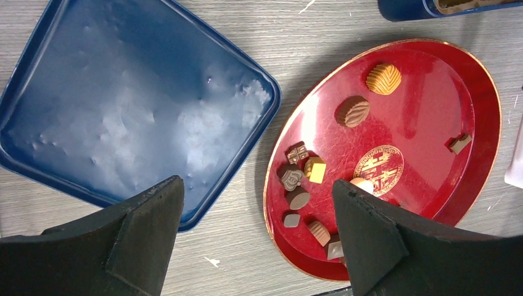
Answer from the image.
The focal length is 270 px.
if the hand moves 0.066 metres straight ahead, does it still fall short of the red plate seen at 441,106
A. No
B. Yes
B
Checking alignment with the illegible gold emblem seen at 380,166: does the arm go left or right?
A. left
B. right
B
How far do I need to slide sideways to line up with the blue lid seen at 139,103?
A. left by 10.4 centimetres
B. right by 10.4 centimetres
A
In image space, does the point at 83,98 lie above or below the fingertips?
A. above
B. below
A
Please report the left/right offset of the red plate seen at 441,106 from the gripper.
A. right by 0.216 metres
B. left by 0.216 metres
A
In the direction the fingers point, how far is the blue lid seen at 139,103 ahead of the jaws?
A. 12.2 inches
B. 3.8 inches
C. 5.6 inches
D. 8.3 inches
B
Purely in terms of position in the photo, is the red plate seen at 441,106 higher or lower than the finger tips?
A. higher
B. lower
A
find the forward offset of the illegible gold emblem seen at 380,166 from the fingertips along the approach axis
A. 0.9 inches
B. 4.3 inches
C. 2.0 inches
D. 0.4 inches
B
